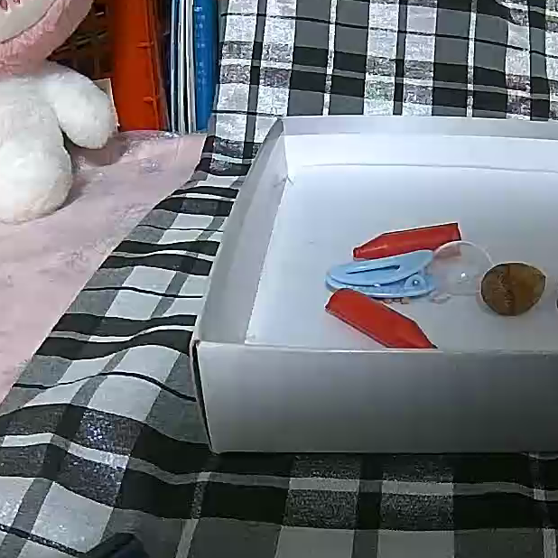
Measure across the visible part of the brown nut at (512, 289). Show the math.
Physical size ~ 2.4 cm
Edges: (480, 289), (544, 289)
Size in pixels = 544 - 480 = 64 px
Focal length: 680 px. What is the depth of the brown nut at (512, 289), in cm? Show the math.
Depth = focal length * physical size / size in pixels = 680 * 2.4 / 64 = 25.5 cm
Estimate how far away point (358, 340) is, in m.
0.23
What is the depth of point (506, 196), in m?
0.33
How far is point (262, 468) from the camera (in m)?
0.18
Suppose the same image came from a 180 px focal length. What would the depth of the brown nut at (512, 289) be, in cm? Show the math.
Depth = focal length * physical size / size in pixels = 180 * 2.4 / 64 = 6.8 cm
